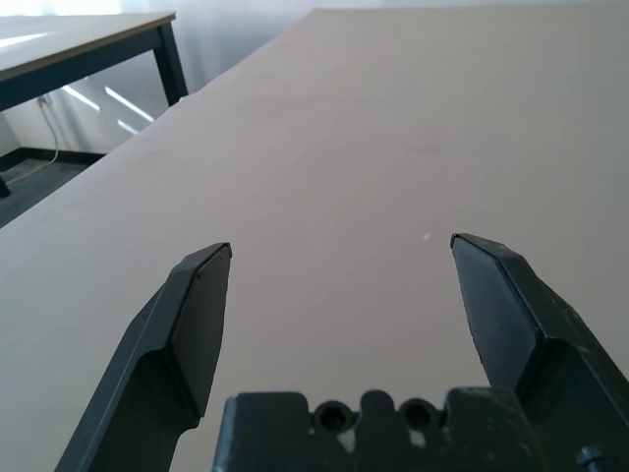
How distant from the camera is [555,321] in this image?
0.075 m

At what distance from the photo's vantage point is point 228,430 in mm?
58

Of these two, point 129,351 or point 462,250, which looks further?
point 462,250

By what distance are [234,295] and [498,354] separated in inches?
4.97

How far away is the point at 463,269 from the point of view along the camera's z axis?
0.110m

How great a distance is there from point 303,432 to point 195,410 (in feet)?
0.130

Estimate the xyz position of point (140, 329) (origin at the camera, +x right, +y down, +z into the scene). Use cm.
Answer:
(-3.6, 1.9, 7.9)

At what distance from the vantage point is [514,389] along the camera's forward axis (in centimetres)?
8.0

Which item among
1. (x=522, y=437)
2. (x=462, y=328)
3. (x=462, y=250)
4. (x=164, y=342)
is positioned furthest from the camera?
(x=462, y=328)

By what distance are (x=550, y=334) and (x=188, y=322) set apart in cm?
7.3

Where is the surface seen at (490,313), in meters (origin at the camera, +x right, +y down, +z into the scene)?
(0.043, 0.018, 0.094)

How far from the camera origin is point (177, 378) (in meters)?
0.080

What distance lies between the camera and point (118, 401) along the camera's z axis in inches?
2.56

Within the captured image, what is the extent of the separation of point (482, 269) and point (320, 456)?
6.5 cm

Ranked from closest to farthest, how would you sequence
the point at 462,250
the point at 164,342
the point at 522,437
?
the point at 522,437 < the point at 164,342 < the point at 462,250

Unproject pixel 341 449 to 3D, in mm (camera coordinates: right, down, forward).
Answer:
(4, 30, 55)

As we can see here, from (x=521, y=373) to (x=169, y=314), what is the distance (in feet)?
0.243

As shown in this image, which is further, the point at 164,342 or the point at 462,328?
the point at 462,328

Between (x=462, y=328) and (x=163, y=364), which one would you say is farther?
(x=462, y=328)

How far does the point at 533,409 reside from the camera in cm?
7.8

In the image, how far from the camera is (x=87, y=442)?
0.060 meters

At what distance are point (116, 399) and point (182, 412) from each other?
23 mm

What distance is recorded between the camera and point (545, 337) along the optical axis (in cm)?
7.2
